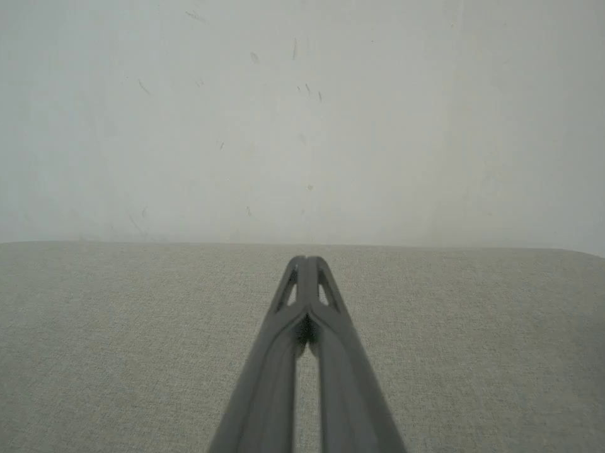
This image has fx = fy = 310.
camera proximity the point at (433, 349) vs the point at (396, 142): The point at (433, 349).
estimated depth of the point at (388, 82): 451 millimetres.
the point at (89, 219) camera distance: 688 millimetres.
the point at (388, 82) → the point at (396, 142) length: 92 millimetres.
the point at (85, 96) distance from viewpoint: 539 millimetres.
